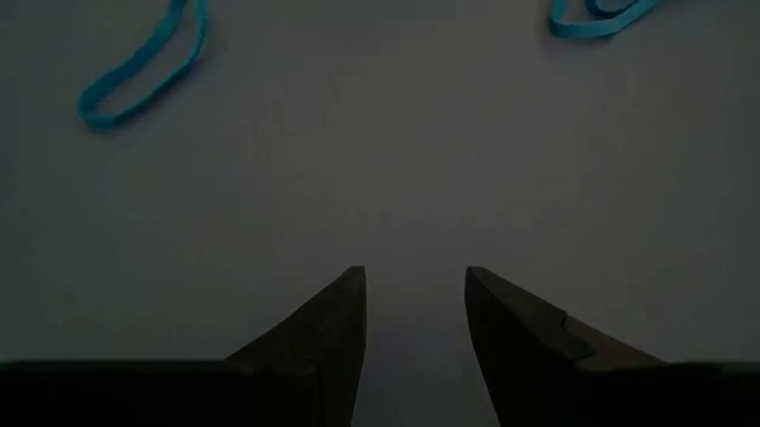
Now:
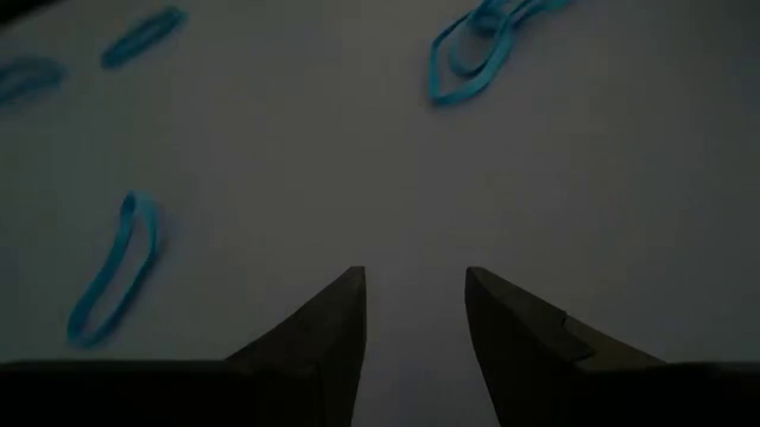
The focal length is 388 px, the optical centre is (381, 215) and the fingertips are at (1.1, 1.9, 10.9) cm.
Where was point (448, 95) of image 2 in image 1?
[572, 26]
